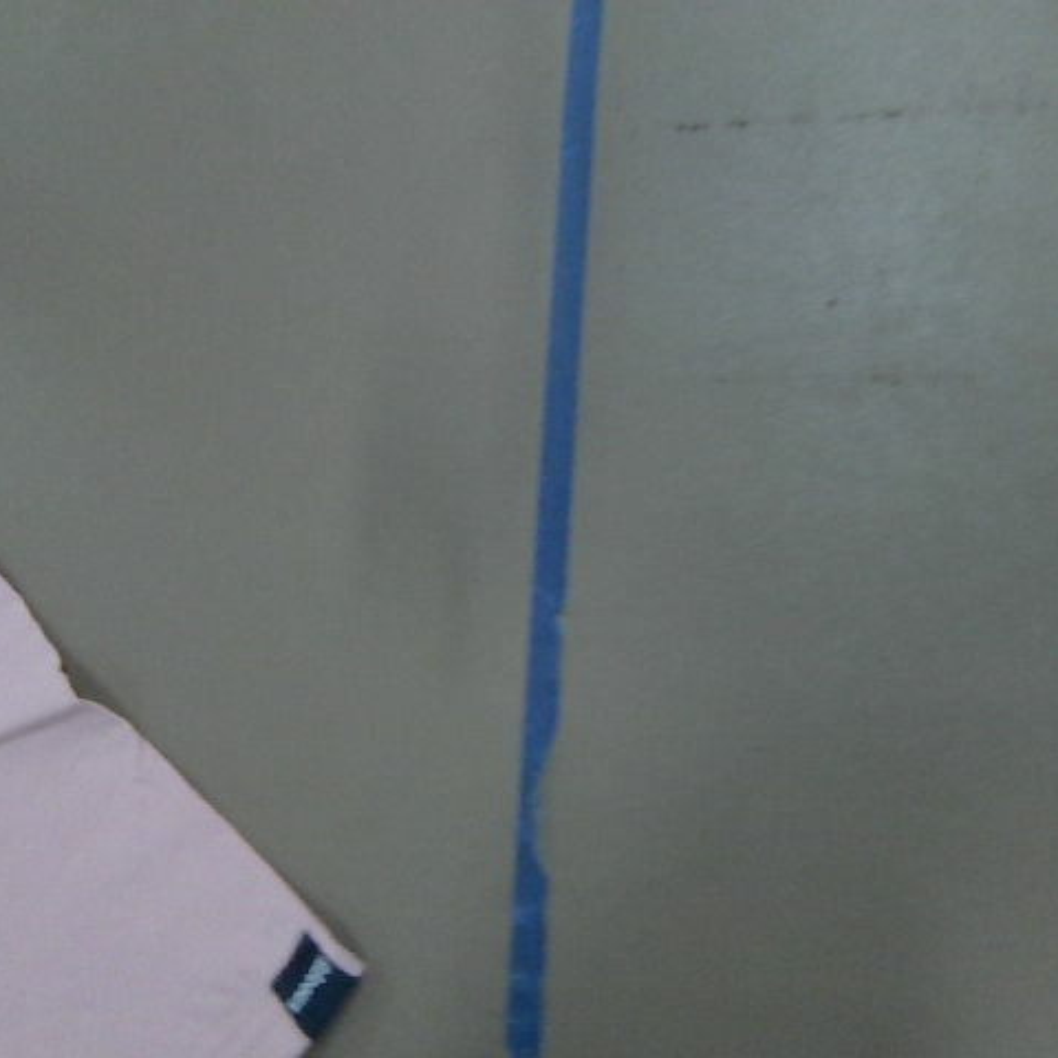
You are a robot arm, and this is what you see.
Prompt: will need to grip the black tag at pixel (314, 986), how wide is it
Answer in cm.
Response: approx. 1.8 centimetres

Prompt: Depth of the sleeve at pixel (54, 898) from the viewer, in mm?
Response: approx. 297 millimetres

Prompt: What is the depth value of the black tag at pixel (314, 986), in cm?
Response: approx. 27.6 centimetres

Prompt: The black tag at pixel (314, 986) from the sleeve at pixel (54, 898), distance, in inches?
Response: approx. 3.4 inches

